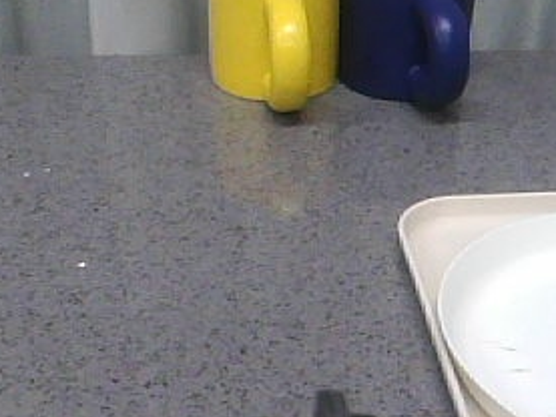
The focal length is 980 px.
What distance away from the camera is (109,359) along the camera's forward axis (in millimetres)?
416

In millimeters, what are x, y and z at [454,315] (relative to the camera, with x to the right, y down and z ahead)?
(78, 47, 428)

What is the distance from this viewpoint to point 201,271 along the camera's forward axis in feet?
1.553

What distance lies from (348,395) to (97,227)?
18.0 centimetres

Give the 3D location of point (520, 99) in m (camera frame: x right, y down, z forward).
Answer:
(0.161, -0.072, 0.653)

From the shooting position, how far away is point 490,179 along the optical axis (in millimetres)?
556

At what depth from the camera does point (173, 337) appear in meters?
0.428

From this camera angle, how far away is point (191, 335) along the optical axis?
42.9 cm

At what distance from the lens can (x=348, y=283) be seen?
46.5 cm

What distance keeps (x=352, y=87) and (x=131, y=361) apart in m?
0.310

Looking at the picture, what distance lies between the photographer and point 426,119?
625 millimetres

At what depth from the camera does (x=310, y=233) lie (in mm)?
504

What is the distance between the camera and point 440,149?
58.8 centimetres

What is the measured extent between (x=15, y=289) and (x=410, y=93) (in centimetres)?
29.8

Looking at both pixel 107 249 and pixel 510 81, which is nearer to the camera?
pixel 107 249

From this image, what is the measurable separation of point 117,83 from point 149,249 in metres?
0.216

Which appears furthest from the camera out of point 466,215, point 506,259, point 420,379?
point 466,215

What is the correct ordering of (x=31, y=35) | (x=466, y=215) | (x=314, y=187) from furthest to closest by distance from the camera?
(x=31, y=35) > (x=314, y=187) > (x=466, y=215)

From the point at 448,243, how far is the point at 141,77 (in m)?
0.284

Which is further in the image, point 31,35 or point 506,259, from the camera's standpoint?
point 31,35

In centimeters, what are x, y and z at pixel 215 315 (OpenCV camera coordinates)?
(-2.8, 4.9, 44.3)

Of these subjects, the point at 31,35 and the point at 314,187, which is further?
the point at 31,35

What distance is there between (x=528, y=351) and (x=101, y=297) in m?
0.194
